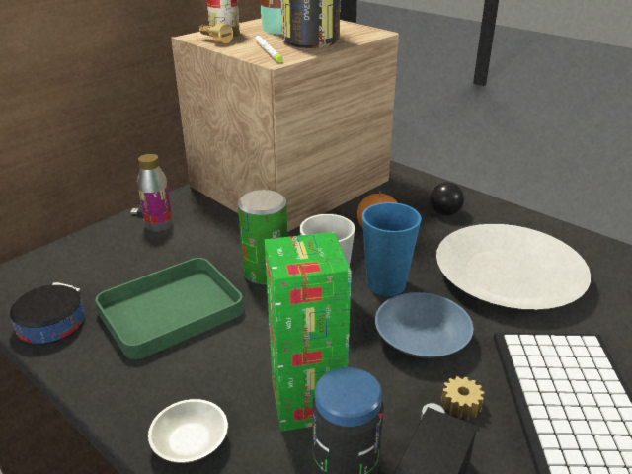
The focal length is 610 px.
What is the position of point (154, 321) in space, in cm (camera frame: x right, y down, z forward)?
(-21.1, 11.0, 79.3)

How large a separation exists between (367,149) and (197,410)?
1.859 feet

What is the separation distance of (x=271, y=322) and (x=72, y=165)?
612 mm

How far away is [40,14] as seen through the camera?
0.93 m

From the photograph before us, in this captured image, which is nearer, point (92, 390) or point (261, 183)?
point (92, 390)

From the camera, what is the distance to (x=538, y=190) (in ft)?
8.63

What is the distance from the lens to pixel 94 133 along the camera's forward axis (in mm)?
1066

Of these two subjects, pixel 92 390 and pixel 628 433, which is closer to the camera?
pixel 628 433

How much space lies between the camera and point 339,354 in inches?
23.71

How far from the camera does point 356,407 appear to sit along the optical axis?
1.643 feet

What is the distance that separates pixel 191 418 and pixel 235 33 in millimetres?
619

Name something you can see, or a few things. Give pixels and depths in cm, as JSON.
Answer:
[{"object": "cup", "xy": [389, 246], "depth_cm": 78.7}, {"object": "tray", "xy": [168, 307], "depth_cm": 81.7}, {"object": "jar", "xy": [347, 423], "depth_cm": 49.8}, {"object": "plate", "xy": [513, 267], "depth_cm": 89.4}]

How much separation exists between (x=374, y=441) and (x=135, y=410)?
0.955ft

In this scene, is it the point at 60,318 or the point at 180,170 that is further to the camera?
the point at 180,170

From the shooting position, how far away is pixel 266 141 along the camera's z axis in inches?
35.46

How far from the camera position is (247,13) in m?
1.23

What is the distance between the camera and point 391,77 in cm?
102.4

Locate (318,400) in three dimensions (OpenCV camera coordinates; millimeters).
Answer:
(2, 137, 509)
